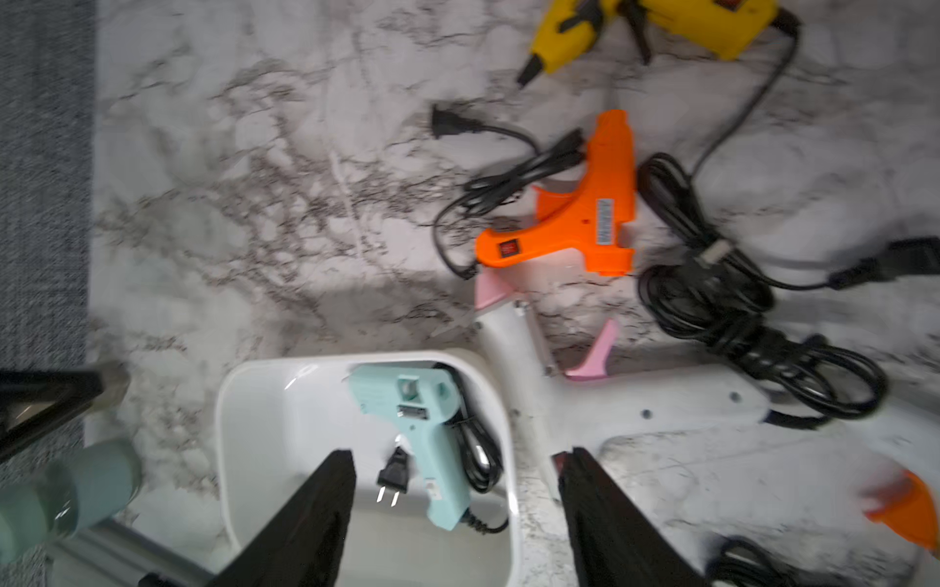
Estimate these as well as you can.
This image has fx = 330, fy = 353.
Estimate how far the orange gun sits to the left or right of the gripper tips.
Right: 8.4 cm
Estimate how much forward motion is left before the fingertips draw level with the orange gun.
16.1 cm
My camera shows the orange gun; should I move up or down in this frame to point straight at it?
Up
